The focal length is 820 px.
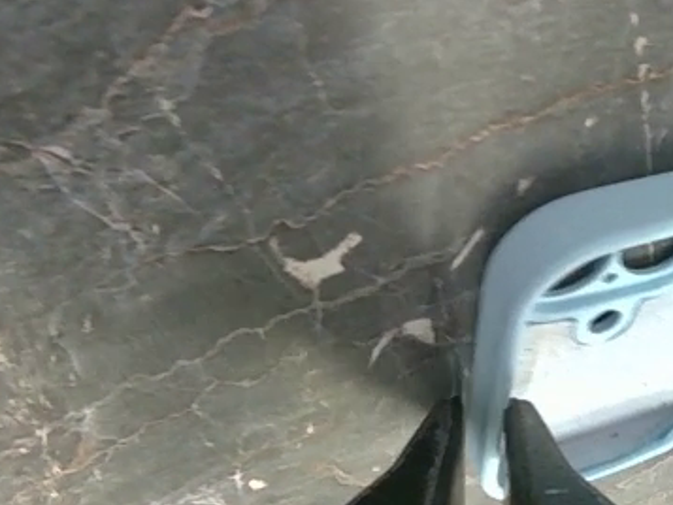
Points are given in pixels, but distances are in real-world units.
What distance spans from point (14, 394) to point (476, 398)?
0.070m

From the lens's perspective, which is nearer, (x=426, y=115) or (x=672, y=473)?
(x=426, y=115)

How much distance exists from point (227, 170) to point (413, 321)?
43 millimetres

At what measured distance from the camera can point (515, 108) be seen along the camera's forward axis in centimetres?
10.7

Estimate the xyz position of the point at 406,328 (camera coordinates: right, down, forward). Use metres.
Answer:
(0.011, 0.012, 0.131)

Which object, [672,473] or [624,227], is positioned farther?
[672,473]

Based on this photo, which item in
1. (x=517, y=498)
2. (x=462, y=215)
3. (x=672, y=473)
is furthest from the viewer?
(x=672, y=473)

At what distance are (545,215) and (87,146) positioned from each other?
0.204 feet

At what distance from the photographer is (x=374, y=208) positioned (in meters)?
0.111

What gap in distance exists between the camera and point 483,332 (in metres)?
0.129

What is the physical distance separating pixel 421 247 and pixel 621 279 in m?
0.038

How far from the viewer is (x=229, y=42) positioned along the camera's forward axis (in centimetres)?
9.0

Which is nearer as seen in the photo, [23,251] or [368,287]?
[23,251]

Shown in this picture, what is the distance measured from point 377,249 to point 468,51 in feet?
0.103

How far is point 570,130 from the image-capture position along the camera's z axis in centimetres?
11.2

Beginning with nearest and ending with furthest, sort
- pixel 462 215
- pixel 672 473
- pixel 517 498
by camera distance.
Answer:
pixel 517 498, pixel 462 215, pixel 672 473

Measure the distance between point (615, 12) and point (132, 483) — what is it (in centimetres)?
10.1

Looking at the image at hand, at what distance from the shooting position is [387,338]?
0.130 metres

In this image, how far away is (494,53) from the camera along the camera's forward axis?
3.93 inches

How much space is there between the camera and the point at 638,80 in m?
0.109

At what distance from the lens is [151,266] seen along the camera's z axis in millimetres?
107

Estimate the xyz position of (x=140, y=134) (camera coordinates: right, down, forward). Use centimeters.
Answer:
(-2.0, -1.2, 9.4)

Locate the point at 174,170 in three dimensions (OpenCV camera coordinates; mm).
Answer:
(-18, -9, 99)
